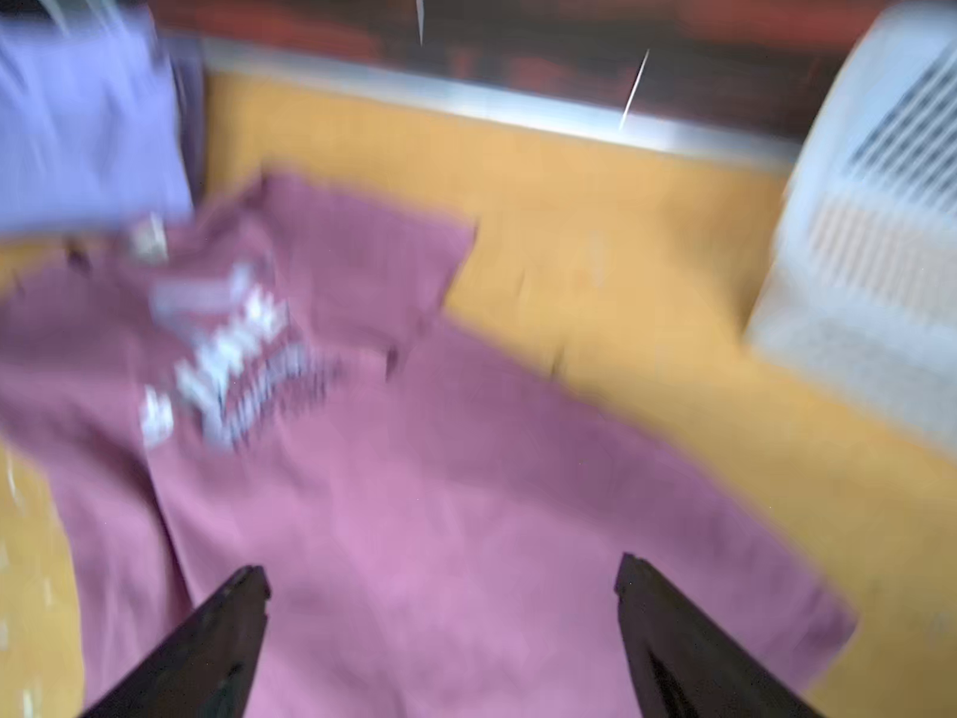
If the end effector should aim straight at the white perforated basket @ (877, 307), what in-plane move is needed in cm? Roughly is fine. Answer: right by 22 cm; up by 2 cm
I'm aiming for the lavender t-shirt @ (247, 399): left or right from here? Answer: left
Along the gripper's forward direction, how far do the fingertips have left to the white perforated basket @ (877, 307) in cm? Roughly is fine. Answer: 13 cm
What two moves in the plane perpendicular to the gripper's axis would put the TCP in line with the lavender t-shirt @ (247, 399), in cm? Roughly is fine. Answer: left by 14 cm; down by 8 cm
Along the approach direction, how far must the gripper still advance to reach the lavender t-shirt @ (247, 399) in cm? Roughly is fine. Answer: 20 cm
